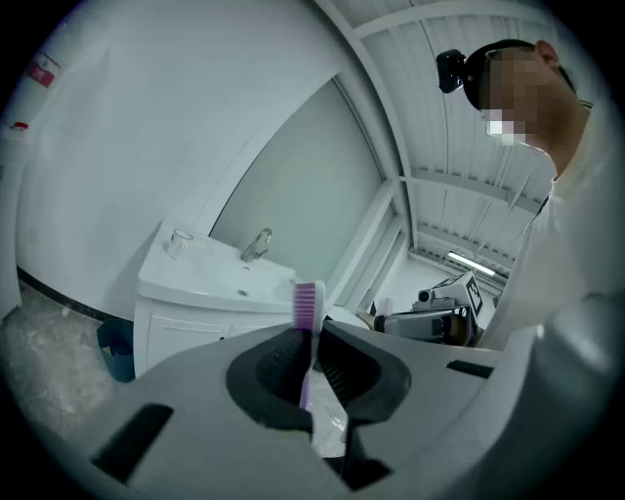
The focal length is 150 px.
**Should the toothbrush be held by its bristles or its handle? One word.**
Handle

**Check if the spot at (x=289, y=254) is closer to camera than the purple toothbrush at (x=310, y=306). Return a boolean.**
False

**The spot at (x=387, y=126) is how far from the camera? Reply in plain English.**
Its depth is about 1380 millimetres.

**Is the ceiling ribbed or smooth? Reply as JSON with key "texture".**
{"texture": "ribbed"}

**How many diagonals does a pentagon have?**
A pentagon has five diagonals.

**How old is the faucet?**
I can't tell the faucet's age from the photo.

